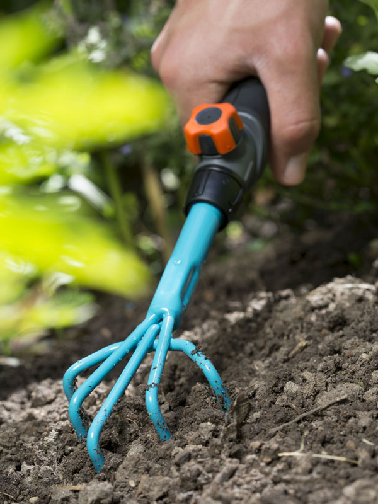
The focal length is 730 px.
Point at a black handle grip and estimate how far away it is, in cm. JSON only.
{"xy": [240, 159], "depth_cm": 39.9}
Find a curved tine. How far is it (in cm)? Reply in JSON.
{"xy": [117, 395], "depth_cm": 32.3}
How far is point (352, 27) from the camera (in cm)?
50.0
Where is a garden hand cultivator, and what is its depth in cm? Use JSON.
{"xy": [208, 214], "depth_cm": 38.2}
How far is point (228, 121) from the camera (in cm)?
38.5
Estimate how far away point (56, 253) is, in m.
0.192
